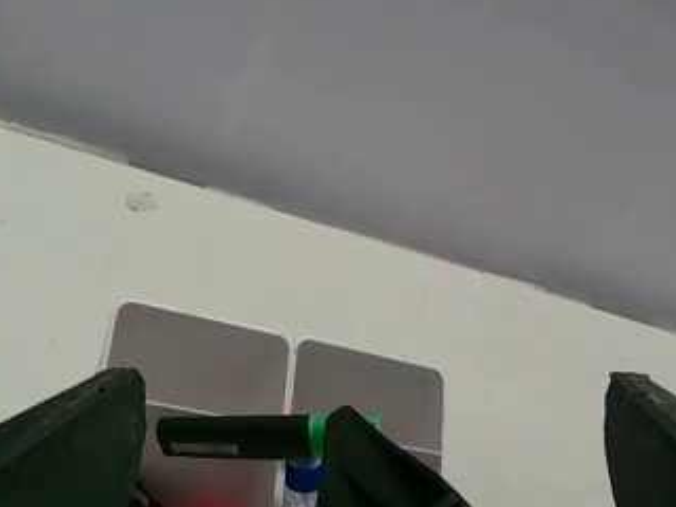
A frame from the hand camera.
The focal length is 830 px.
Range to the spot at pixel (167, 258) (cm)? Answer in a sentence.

The estimated depth of the spot at pixel (167, 258) from the camera is 69.2 centimetres.

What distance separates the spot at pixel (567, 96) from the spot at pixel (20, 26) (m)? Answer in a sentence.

The spot at pixel (567, 96) and the spot at pixel (20, 26) sit about 0.501 metres from each other.

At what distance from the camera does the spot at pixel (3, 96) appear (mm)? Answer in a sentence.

The spot at pixel (3, 96) appears at a camera distance of 770 millimetres.

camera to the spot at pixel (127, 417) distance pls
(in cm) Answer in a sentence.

The estimated depth of the spot at pixel (127, 417) from the camera is 14.3 centimetres.

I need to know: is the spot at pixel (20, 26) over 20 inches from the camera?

yes

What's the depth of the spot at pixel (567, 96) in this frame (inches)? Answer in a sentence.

From where the picture was taken, the spot at pixel (567, 96) is about 31.7 inches away.

